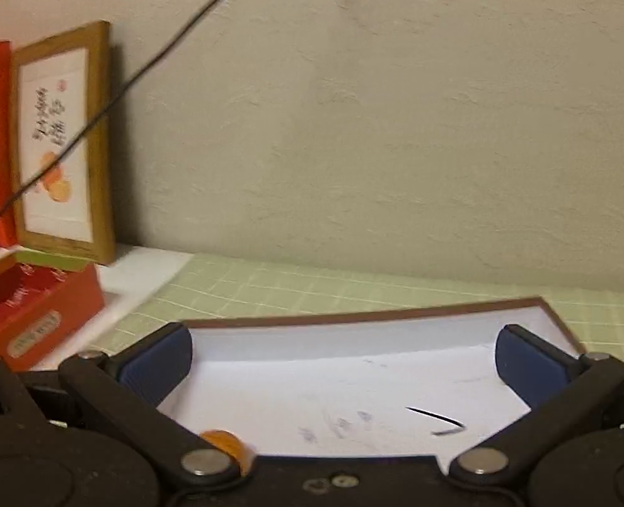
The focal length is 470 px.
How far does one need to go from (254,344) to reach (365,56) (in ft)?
1.072

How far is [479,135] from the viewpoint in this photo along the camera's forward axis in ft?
1.563

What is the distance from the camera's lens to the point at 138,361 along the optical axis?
11.0cm

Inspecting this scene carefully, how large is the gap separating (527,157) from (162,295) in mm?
445

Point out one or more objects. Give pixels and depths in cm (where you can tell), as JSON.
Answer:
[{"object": "red box", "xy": [4, 325]}, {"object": "shallow white box", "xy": [331, 375], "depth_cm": 39.6}, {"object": "black cable", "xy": [212, 5]}]

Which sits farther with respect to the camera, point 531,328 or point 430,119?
point 430,119

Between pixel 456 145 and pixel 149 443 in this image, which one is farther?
pixel 456 145

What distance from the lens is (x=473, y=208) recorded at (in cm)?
51.1

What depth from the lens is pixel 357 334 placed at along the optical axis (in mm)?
406

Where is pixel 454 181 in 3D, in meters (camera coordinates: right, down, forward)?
(0.160, -0.081, 0.508)

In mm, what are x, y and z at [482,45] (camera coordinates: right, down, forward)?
(178, -217, 436)

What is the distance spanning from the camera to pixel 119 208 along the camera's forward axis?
709 millimetres

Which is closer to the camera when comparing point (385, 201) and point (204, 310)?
point (204, 310)

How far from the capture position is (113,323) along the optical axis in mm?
491

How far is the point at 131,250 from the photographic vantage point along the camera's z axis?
0.685 m

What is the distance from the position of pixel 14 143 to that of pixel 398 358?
28.08 inches

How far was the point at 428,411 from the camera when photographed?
1.122ft

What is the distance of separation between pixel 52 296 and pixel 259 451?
0.279 meters
